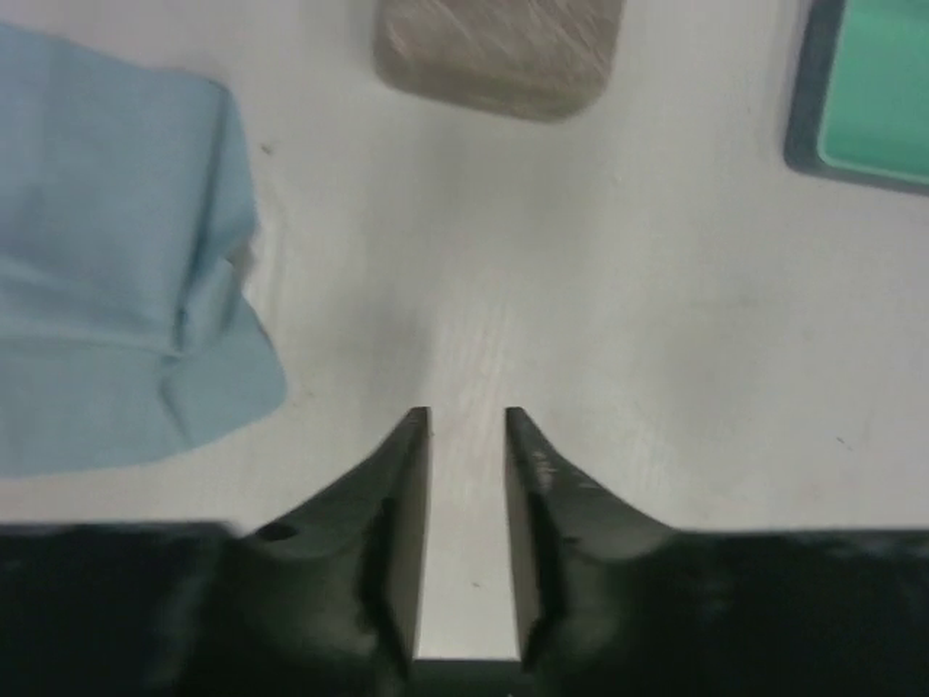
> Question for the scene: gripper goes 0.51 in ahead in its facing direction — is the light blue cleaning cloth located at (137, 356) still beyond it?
yes
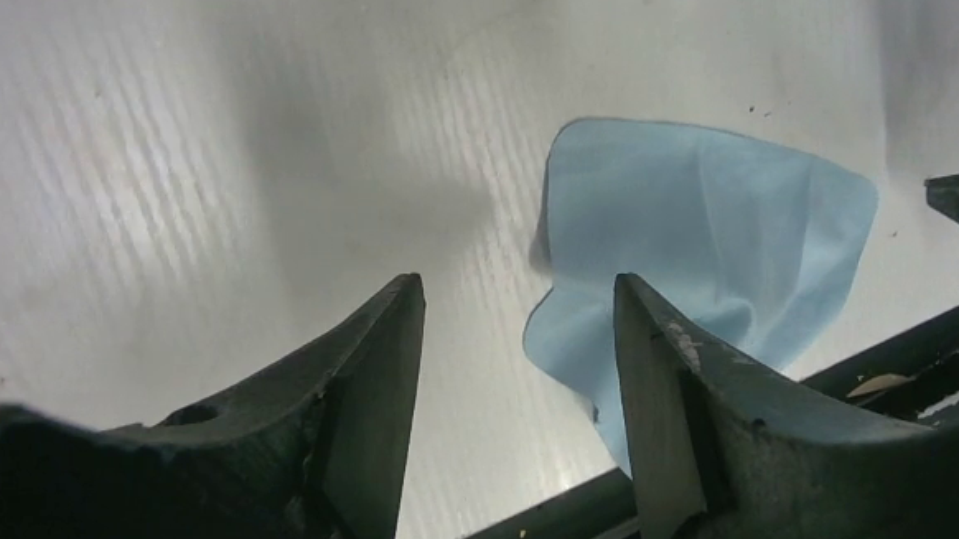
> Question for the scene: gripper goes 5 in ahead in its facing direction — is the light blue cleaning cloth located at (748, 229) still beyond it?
no
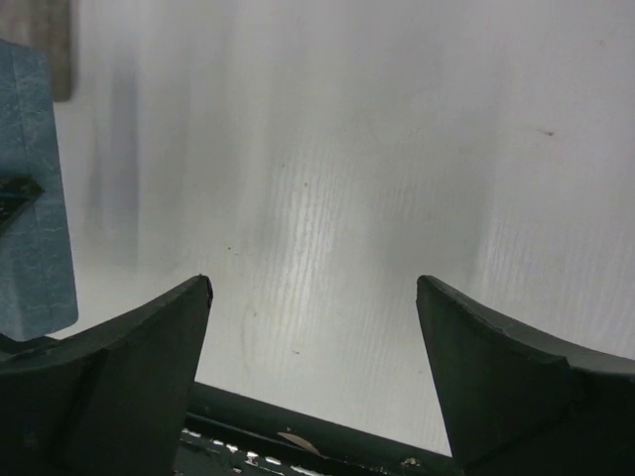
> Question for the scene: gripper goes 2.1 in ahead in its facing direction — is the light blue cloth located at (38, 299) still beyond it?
no
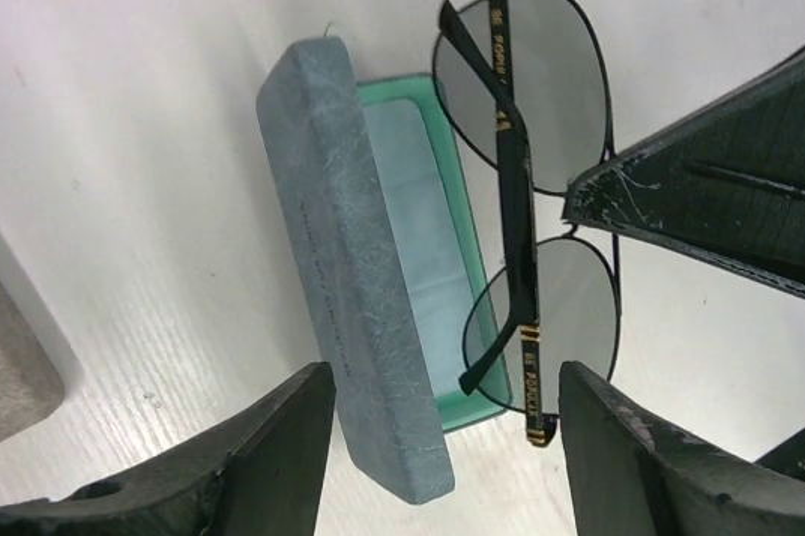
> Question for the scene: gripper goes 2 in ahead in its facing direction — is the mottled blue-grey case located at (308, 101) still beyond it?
yes
